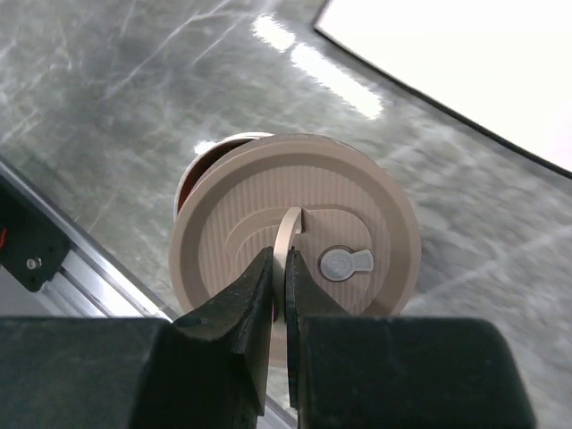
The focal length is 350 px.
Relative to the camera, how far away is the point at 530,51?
0.222 metres

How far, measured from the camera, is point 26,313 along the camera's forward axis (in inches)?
14.20

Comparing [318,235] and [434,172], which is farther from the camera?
[434,172]

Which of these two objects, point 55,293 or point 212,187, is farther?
point 55,293

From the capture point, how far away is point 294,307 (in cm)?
8.5

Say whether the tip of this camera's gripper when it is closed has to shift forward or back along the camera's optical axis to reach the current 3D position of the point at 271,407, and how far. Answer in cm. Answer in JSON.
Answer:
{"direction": "back", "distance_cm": 4.1}

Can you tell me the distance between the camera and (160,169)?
12.14 inches

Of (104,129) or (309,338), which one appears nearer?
(309,338)

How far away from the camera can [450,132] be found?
0.250m

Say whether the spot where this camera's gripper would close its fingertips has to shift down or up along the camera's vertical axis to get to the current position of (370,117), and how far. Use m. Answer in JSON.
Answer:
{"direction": "up", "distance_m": 0.089}

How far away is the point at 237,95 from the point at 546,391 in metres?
0.325

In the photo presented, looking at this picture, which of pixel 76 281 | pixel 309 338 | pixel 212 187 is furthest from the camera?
pixel 76 281

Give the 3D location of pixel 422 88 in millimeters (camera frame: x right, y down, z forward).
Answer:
(87, -83, 236)

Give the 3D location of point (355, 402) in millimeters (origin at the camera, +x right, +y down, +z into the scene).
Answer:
(5, 16, 29)

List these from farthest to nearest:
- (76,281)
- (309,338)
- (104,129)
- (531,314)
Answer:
(76,281) > (104,129) > (531,314) > (309,338)

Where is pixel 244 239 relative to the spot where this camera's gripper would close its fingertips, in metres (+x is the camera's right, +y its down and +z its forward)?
(-0.019, -0.005, 0.027)

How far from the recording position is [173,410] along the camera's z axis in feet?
0.126

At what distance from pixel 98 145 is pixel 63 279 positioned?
14.0cm

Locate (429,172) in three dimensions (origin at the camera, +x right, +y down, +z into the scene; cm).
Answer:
(10.0, -2.9, 25.7)

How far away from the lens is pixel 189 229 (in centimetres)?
17.3

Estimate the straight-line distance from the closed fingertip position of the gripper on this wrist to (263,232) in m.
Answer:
0.028

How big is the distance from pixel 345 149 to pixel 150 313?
262 mm

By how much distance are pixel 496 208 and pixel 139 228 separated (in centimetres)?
29.4

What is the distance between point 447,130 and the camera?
25.1 cm

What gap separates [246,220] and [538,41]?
0.710ft

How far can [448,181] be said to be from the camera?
25.4 centimetres

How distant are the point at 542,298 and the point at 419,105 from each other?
0.539ft
